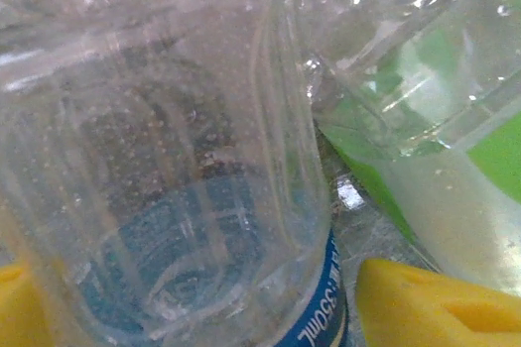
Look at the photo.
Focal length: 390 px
In the picture from the camera on the wrist, what's the up/down difference between the blue label @ column 326, row 321 and the gripper's direction line?
Go 0.005 m down.
How far must I translate sideways so my jaws align with the blue label @ column 326, row 321?
Just about 0.026 m right.
What's the depth to the blue label @ column 326, row 321?
That's 0.087 m.
